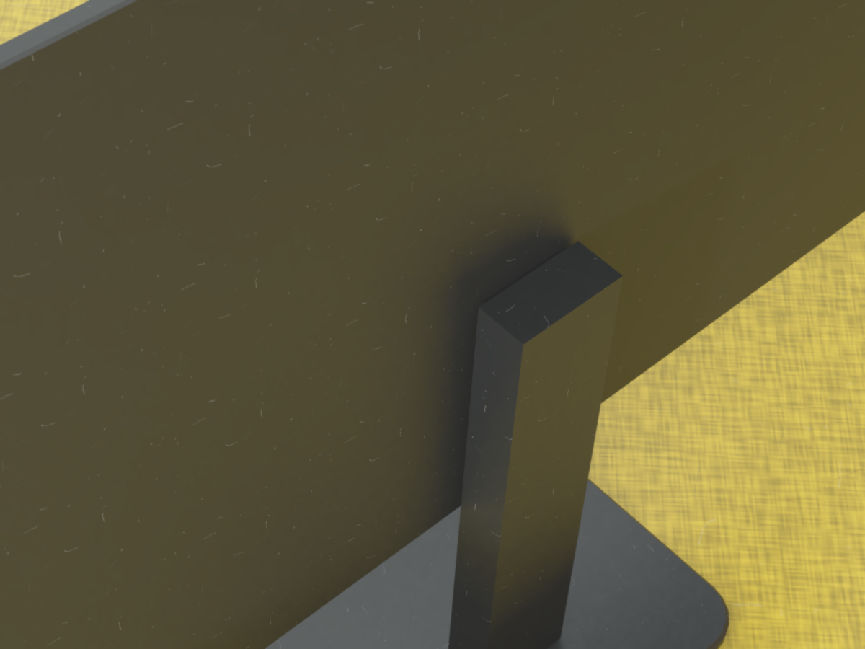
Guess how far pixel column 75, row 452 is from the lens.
I'd estimate 61.6 cm.
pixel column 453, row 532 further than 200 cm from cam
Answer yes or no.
no
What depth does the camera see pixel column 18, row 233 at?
It's about 53.3 cm away.
